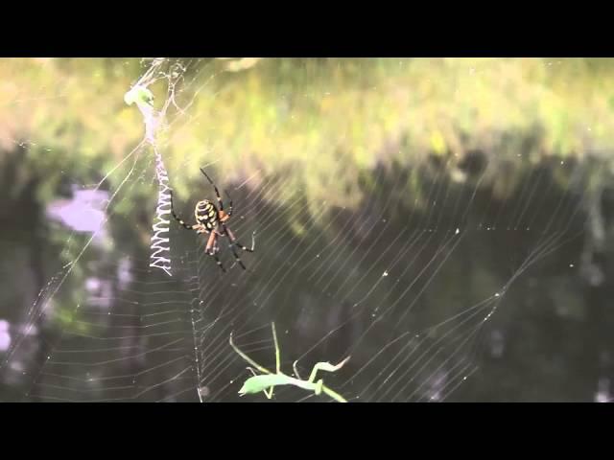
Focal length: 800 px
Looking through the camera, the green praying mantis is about 45.4 cm away.
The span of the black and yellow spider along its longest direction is 6.1 cm.
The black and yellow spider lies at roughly 44.5 cm from the camera.
